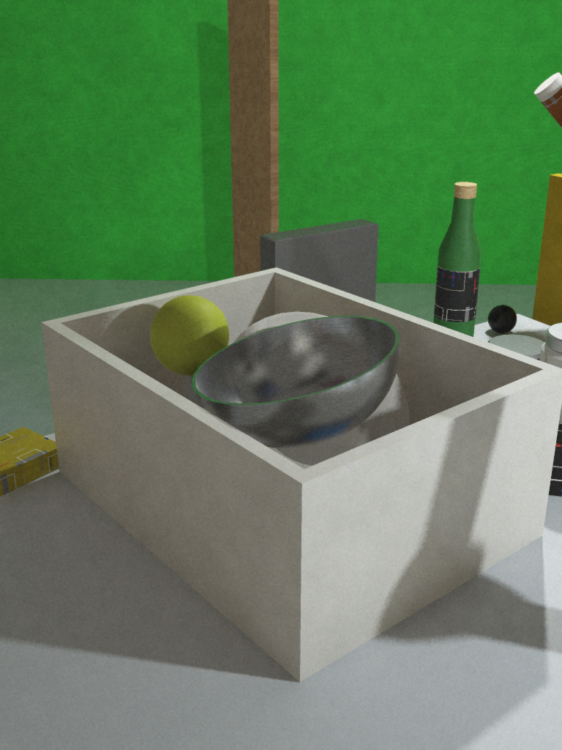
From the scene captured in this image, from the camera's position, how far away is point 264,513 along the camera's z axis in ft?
2.014

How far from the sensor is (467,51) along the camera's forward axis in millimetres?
3768

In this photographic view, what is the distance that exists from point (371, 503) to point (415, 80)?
3538mm

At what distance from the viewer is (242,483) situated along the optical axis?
2.058 feet

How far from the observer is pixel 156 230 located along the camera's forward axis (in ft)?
13.616

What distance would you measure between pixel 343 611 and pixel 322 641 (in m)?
0.027

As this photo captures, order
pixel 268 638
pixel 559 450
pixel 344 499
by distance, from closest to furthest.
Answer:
pixel 344 499 < pixel 268 638 < pixel 559 450

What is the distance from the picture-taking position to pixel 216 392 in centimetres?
75.8

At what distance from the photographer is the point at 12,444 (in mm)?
922

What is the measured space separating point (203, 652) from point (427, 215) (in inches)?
142.37

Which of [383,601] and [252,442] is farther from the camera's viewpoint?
[383,601]

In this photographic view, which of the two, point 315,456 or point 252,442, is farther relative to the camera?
point 315,456

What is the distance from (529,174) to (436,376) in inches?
134.18

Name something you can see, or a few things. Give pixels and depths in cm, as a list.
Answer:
- ball [502, 318]: 127.4 cm
- bottle [459, 266]: 119.6 cm

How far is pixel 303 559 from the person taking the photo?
593 millimetres

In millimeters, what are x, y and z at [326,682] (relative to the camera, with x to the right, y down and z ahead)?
(34, 228, 636)

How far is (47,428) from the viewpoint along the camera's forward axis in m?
2.783

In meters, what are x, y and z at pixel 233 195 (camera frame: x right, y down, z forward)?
(-0.197, -0.738, 3.521)
